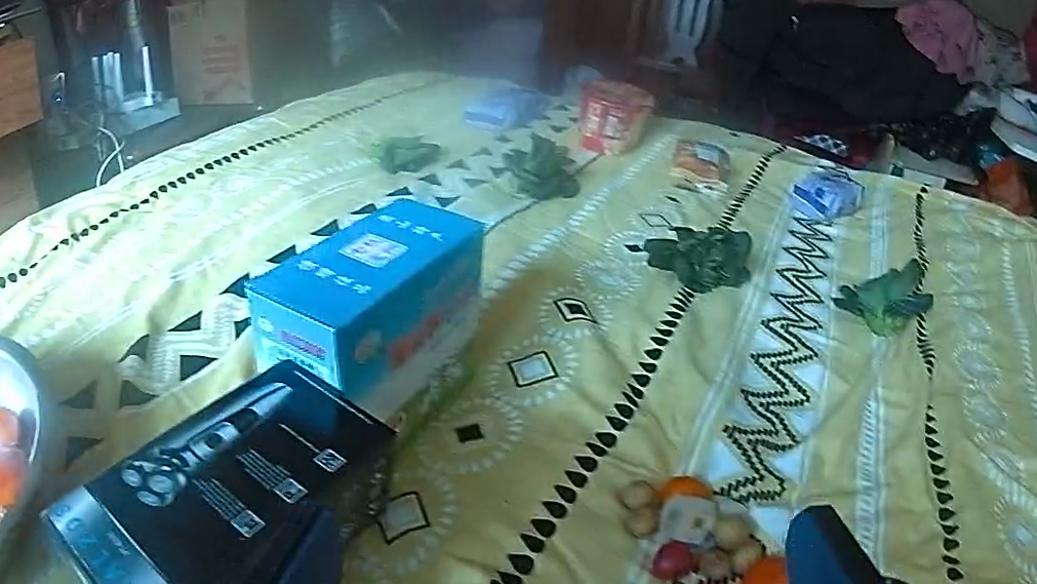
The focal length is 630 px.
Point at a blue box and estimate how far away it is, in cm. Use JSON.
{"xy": [370, 288], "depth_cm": 36.8}
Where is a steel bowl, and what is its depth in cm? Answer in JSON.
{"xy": [16, 371], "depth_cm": 34.7}
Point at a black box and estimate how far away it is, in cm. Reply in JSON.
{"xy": [227, 494], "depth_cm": 27.2}
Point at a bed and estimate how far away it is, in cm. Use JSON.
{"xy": [1027, 422], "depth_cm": 55.2}
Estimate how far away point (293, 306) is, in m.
0.342
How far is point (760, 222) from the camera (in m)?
0.886
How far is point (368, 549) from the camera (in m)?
0.380
